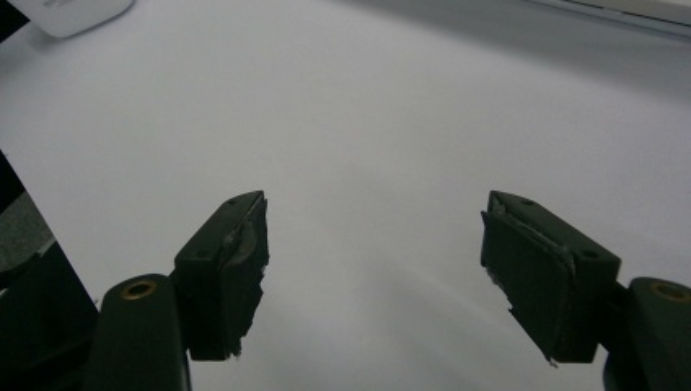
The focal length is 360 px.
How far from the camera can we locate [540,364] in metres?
0.139

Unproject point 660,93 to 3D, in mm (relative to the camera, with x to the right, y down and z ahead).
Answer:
(156, -50, 174)

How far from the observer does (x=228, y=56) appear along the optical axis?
0.924 ft

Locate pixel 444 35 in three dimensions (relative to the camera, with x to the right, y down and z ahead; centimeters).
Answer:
(6.5, -10.4, 23.0)

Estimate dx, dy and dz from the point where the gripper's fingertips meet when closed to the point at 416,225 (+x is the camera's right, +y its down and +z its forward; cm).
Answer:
(2.7, 0.9, 6.6)

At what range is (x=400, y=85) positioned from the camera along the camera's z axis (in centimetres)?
22.2

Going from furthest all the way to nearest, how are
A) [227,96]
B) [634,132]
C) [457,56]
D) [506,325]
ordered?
1. [227,96]
2. [457,56]
3. [634,132]
4. [506,325]

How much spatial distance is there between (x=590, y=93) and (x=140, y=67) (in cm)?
33.7

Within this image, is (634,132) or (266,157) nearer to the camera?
(634,132)

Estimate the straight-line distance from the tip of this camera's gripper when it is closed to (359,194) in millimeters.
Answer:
83

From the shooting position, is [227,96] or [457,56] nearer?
[457,56]

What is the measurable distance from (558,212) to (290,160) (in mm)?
146

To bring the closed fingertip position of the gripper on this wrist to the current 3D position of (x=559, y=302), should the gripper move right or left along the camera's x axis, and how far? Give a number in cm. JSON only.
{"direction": "right", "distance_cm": 3.4}

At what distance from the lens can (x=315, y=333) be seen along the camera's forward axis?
0.168 m

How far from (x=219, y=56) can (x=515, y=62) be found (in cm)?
21.9

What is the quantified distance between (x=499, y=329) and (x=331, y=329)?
0.243ft

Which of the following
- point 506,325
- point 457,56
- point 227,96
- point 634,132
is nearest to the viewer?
point 506,325

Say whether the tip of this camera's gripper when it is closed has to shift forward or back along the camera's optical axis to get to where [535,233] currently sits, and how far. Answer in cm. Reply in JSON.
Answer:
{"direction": "back", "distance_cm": 3.4}

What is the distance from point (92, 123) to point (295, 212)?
0.214 metres

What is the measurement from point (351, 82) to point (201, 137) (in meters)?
0.112

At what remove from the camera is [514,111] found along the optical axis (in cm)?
19.2

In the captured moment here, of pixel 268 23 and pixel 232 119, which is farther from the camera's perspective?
pixel 268 23

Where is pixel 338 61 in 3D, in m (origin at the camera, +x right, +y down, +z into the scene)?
(-0.005, -0.093, 0.246)

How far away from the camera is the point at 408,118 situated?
0.209 meters

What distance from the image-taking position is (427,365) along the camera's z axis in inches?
5.89

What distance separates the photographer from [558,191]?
0.167m

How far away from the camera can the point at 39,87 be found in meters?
0.337
